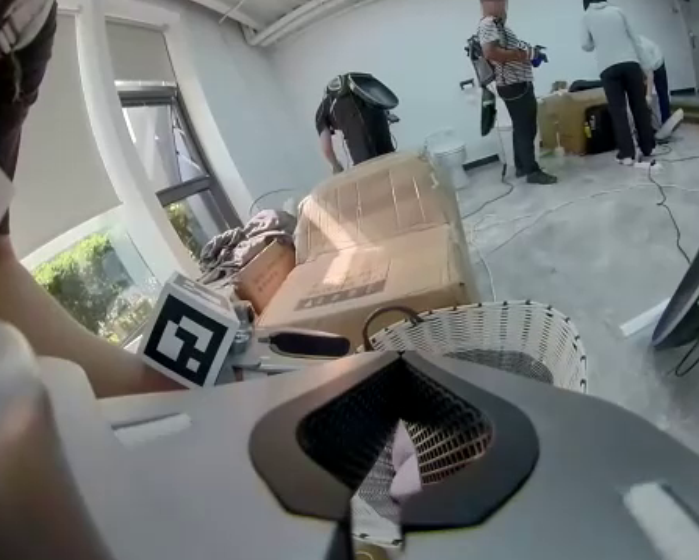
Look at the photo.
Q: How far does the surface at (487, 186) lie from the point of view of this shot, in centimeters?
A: Roughly 182 cm.
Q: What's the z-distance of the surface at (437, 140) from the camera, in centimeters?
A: Maybe 218 cm.
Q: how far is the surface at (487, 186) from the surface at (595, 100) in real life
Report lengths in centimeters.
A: Somewhere around 146 cm.
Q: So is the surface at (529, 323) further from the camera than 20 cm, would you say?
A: Yes
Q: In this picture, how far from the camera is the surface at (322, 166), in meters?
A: Maybe 2.92 m.
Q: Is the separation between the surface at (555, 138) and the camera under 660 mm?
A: No
